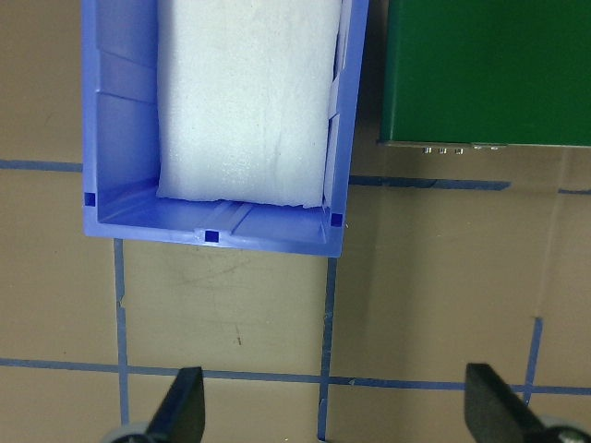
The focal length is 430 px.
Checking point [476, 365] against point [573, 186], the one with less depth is point [476, 365].
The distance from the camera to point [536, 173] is 465 mm.
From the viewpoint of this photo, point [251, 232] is 356 mm away.
